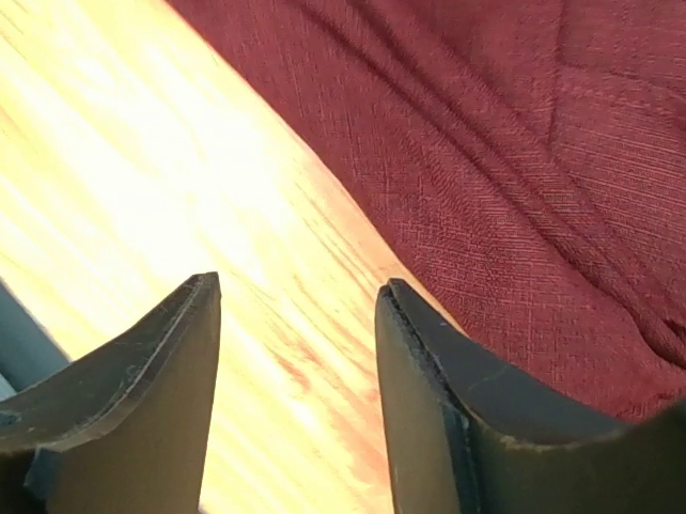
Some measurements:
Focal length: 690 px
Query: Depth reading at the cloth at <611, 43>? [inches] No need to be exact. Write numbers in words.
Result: nine inches
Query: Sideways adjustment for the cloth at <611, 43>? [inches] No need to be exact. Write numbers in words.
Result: right: four inches
